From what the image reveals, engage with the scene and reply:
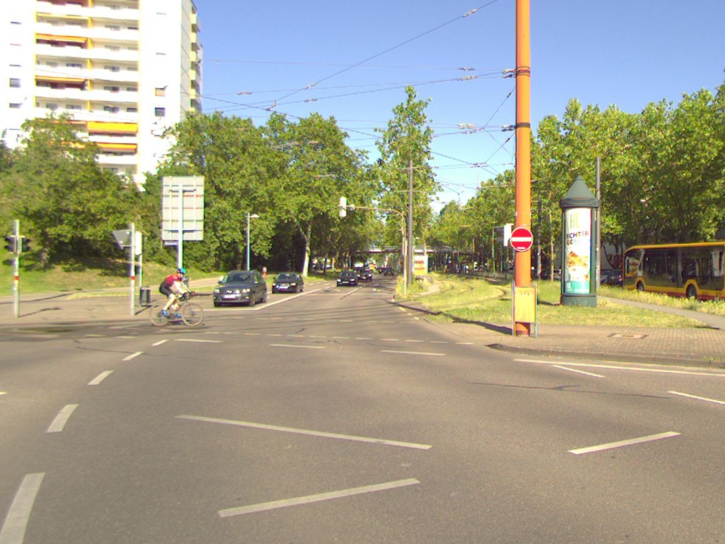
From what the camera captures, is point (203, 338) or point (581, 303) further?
point (581, 303)

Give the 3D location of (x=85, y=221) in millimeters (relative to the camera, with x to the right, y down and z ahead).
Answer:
(-20255, -3617, 50802)

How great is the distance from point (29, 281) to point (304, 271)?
122ft

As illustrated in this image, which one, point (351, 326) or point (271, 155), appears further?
point (271, 155)

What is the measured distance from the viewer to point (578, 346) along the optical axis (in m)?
12.5

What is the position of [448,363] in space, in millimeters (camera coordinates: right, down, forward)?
(1496, 1523, 11017)

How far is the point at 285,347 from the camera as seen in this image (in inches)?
518

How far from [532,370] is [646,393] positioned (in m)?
2.30

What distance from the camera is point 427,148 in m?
45.3

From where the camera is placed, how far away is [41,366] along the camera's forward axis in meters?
10.7

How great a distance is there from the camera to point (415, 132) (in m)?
43.7

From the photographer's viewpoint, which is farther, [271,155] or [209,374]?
[271,155]

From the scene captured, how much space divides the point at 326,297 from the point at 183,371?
22.4m

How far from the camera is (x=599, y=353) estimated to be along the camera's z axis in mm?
12112

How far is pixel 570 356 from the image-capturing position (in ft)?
39.4

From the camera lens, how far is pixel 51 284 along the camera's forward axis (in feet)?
155

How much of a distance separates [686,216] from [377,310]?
3240 centimetres

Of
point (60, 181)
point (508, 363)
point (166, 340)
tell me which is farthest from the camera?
point (60, 181)

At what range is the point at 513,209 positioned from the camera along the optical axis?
246 feet

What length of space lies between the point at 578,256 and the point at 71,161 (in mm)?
37787

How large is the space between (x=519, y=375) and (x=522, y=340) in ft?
17.0

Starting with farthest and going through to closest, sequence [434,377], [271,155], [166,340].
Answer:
[271,155]
[166,340]
[434,377]

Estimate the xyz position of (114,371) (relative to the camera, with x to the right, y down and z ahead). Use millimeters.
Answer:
(-3643, 1429, 10157)
